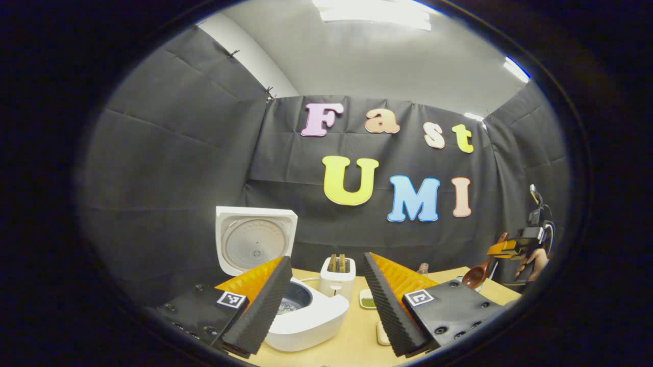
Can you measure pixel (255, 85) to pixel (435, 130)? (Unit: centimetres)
149.8
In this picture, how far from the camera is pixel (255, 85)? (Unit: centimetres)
101.7
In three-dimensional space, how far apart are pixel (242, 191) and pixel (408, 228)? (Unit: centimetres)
111.9
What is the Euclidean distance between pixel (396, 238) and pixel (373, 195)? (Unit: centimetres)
33.1
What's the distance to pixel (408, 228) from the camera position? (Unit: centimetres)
87.6
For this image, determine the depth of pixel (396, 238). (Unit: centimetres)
87.6
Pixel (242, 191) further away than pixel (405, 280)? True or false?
True.
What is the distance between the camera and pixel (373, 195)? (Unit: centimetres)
94.8
